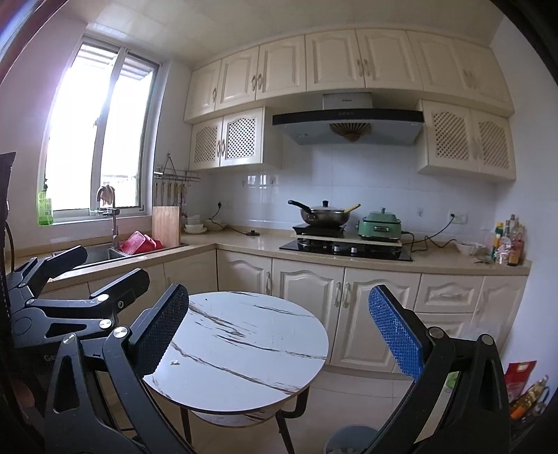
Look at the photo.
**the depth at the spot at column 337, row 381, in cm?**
96.6 cm.

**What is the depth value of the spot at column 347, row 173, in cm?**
139.2 cm.

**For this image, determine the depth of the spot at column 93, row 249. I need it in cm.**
86.6 cm.

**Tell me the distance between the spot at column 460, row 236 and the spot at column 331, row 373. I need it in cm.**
123.0 cm.

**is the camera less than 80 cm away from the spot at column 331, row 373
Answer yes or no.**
No.

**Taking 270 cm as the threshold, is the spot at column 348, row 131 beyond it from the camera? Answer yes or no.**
No.

